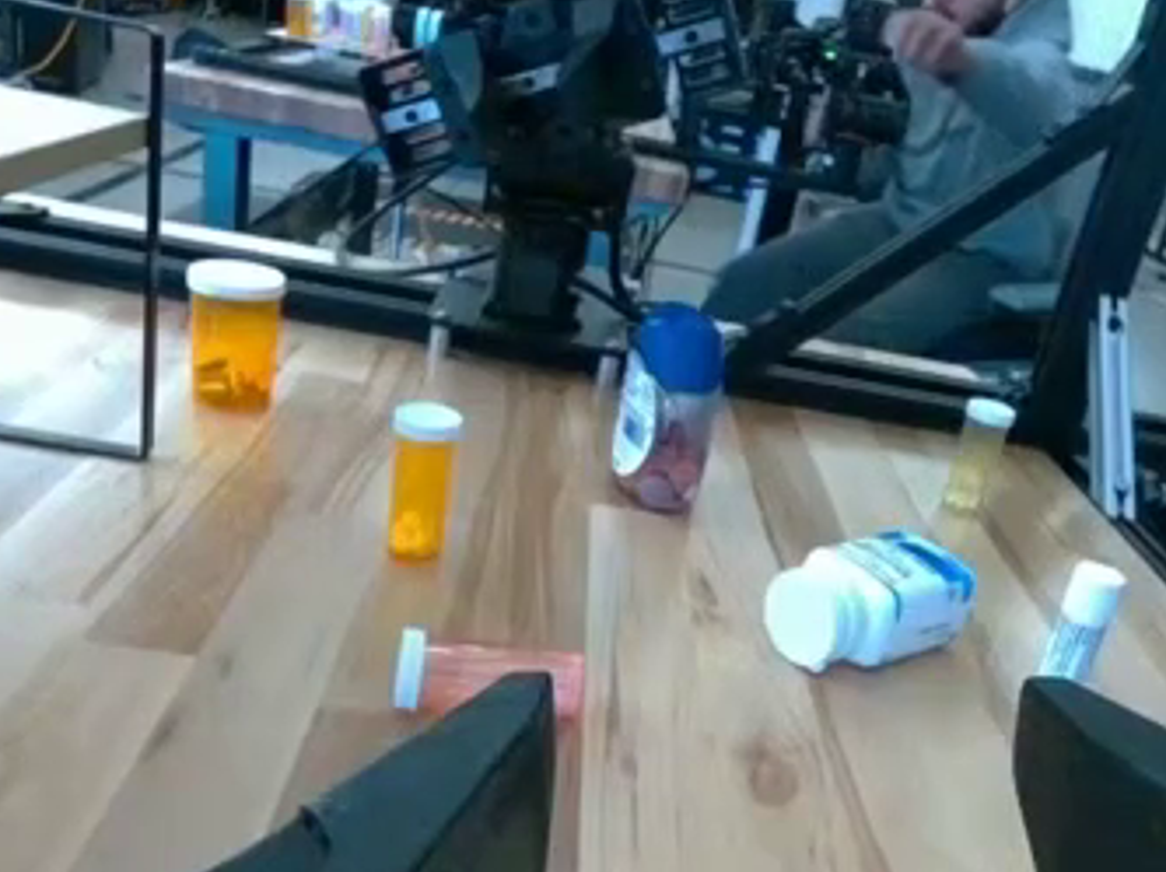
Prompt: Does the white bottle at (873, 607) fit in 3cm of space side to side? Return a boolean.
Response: false

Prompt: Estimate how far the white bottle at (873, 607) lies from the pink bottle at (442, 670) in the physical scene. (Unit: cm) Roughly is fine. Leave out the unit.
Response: 17

